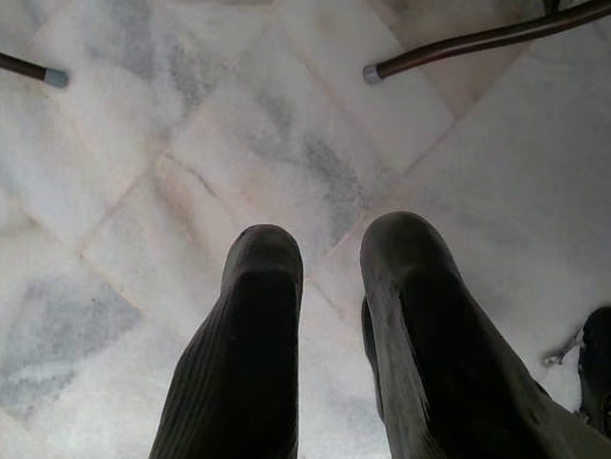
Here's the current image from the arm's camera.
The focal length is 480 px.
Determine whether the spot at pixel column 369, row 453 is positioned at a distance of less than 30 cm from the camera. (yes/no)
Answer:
no
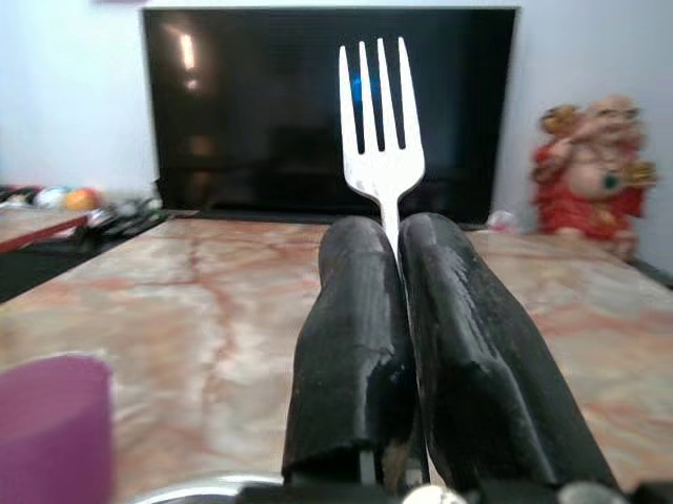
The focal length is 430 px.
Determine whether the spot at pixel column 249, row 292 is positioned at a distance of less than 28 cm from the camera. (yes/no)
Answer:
no
